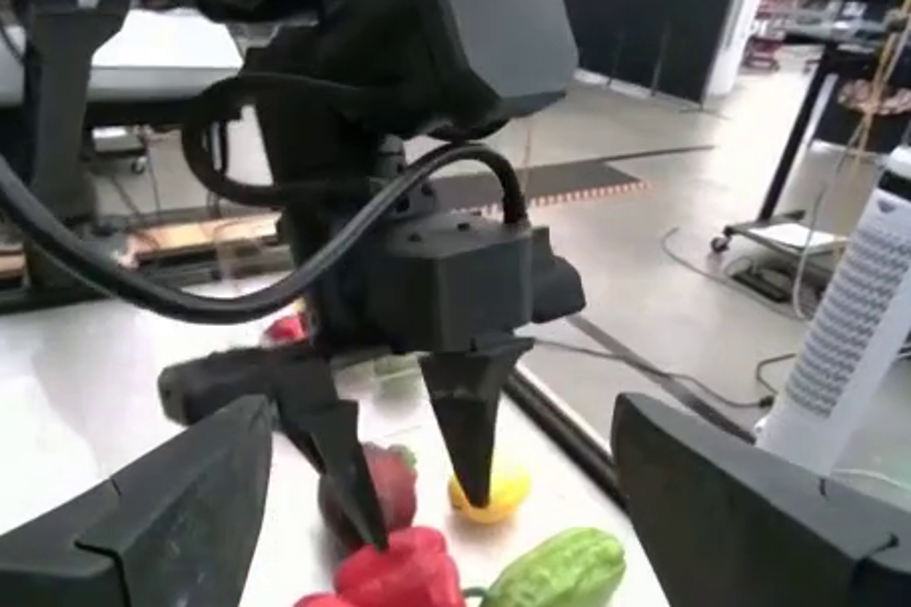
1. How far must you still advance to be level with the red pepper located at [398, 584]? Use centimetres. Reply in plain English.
Counting only the direction the gripper points, the red pepper located at [398, 584] is ahead of the jaw tips by 19.7 cm.
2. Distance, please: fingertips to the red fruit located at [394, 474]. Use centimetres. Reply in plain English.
From the end effector fingertips to the red fruit located at [394, 474] it is 34.6 cm.
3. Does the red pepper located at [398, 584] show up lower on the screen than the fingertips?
Yes.
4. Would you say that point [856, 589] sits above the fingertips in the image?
No.
